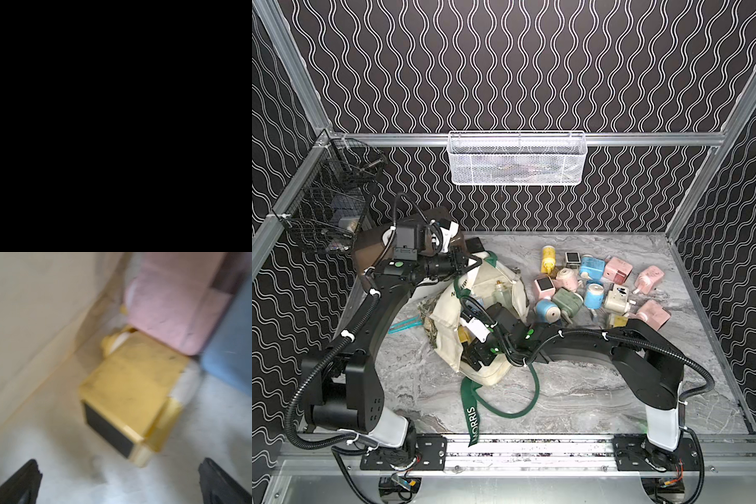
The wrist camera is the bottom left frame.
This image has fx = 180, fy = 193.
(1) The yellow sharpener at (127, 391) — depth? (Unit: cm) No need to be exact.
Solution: 13 cm
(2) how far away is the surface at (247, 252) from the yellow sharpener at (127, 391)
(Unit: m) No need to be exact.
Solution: 0.12 m
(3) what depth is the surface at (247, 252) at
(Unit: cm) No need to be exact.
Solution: 12 cm
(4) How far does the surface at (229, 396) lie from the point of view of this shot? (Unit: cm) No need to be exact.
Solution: 15 cm
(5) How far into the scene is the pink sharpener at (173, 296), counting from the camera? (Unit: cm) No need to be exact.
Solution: 13 cm
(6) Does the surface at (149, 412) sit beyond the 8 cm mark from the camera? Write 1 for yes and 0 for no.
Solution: 1
